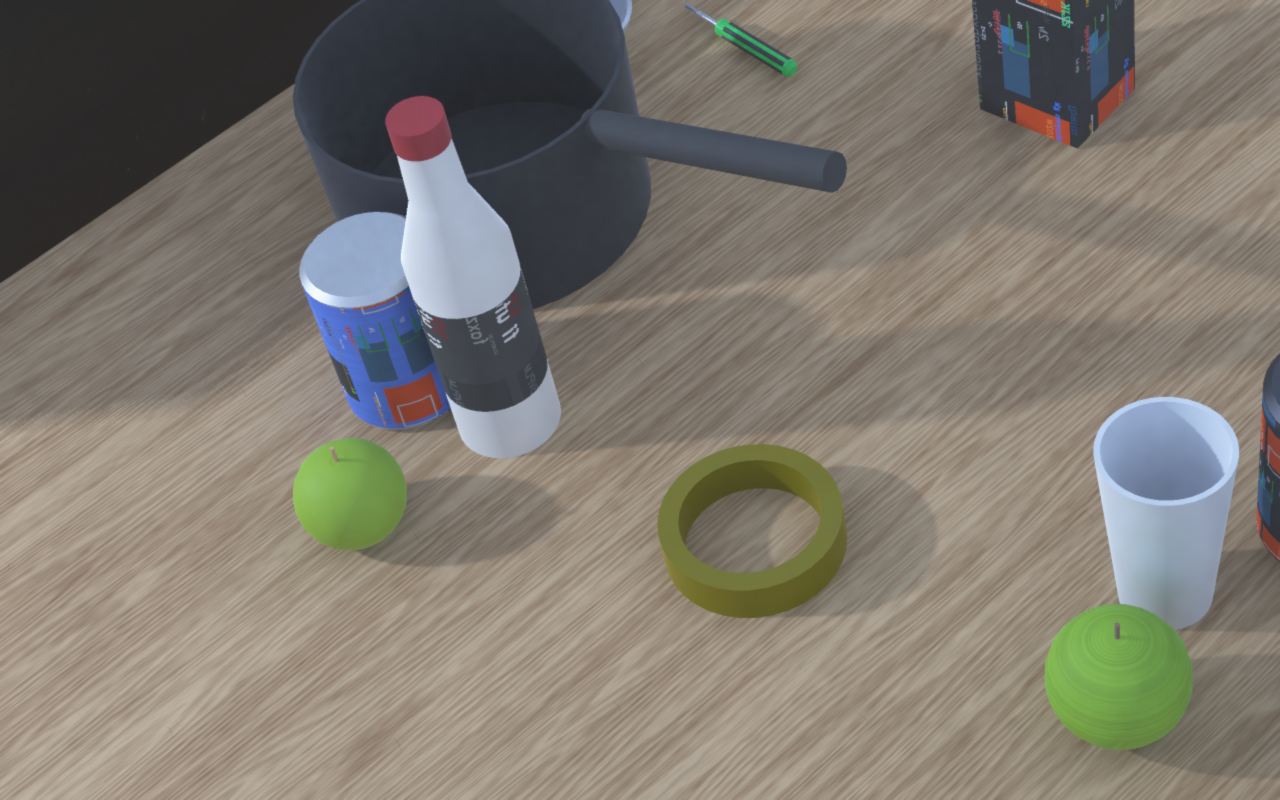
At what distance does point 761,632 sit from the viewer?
1199mm

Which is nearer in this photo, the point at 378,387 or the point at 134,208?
the point at 378,387

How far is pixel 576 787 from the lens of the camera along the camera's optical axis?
115.5 centimetres

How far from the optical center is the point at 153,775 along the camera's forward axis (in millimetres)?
1203

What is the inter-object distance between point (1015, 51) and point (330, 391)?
0.45 m

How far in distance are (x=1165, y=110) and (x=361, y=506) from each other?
0.55 meters

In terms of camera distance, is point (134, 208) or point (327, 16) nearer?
point (134, 208)

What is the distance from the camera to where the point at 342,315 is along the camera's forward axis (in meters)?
1.26

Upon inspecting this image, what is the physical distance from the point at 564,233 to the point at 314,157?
0.15m

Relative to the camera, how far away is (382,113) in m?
1.48

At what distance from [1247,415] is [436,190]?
1.471 ft

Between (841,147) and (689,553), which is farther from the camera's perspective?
(841,147)

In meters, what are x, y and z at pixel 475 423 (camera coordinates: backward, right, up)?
(-1.291, -0.092, -0.013)

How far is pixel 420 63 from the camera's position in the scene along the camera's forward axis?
147.3cm

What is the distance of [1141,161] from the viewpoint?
138.2 cm

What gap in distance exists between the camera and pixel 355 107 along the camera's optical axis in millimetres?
1452

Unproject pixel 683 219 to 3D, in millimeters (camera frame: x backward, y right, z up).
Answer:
(-1415, 27, 110)
